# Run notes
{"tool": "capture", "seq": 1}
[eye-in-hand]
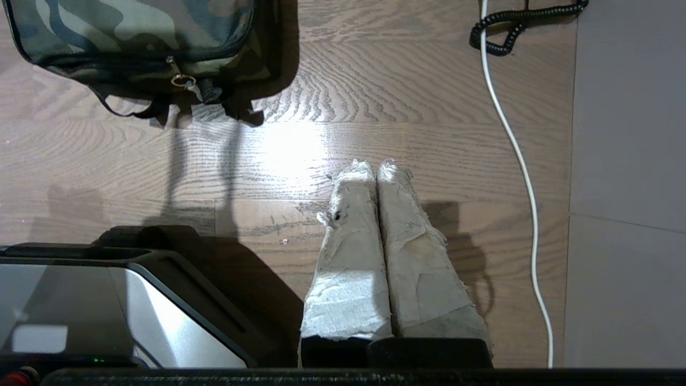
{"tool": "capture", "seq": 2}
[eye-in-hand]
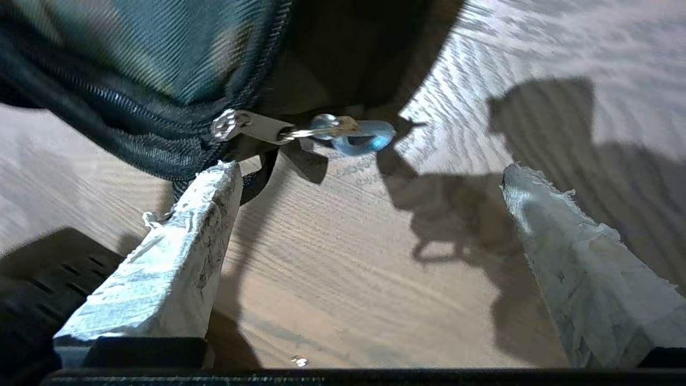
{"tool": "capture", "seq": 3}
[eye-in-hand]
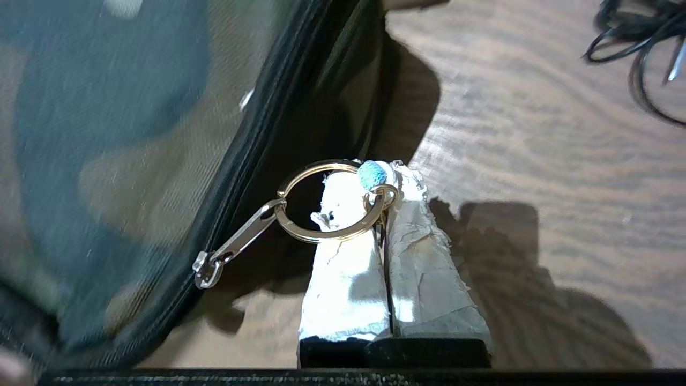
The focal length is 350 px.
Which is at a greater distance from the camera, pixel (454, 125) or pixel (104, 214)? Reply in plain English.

Between pixel (454, 125) and pixel (104, 214), the object deeper in the scene is pixel (454, 125).

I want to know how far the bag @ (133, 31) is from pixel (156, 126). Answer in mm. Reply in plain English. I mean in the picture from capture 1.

The distance from the bag @ (133, 31) to pixel (156, 126) is 207 mm.

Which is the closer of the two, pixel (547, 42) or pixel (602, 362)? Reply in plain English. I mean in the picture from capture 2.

Between pixel (602, 362) and pixel (547, 42), the nearer to the camera turns out to be pixel (602, 362).

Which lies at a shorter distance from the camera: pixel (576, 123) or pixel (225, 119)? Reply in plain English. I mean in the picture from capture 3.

Checking pixel (576, 123) against pixel (225, 119), the one with less depth is pixel (225, 119).

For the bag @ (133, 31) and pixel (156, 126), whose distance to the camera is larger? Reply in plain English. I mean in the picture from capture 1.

In terms of distance to the camera, between the bag @ (133, 31) and pixel (156, 126) the larger belongs to pixel (156, 126).

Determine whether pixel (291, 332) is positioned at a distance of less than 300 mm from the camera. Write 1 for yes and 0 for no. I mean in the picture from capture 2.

0

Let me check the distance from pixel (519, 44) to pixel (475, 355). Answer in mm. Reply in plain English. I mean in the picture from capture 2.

Straight-line distance, pixel (519, 44) to pixel (475, 355): 262 mm.

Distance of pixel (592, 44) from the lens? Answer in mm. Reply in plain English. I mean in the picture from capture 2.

From the lens, pixel (592, 44) is about 232 mm away.

